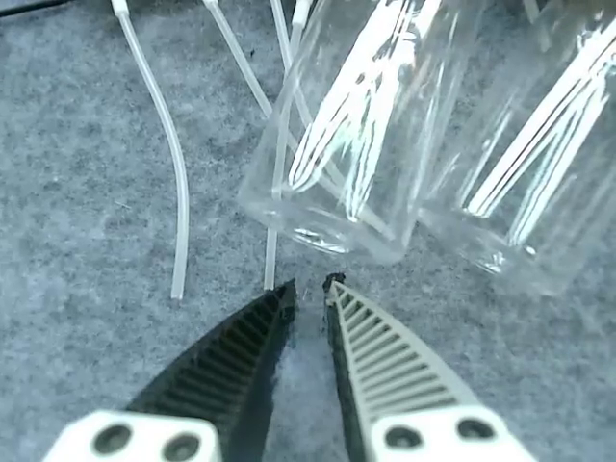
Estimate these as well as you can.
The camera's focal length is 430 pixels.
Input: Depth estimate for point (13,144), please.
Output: 5.8 inches
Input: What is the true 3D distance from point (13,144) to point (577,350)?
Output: 7.5 inches
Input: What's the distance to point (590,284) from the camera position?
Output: 5.0 inches
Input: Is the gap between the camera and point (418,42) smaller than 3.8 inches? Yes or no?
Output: no
